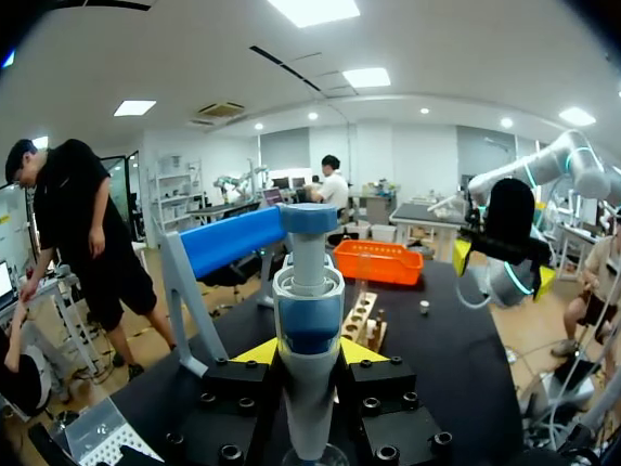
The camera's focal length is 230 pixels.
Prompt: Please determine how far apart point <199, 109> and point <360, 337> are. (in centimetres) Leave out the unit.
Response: 458

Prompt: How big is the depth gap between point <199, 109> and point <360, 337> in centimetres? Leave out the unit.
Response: 315

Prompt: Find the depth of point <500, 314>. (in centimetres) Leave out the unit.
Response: 148

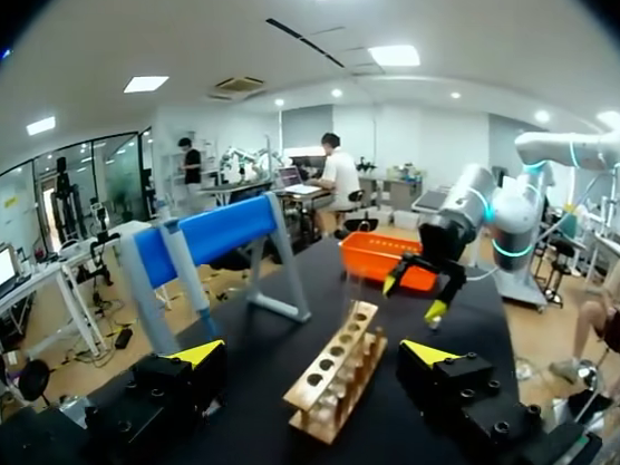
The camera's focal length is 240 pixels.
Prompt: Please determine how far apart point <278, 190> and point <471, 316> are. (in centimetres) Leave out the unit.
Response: 215

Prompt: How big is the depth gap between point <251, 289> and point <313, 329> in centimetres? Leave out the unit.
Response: 9

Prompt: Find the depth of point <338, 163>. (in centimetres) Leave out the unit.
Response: 254

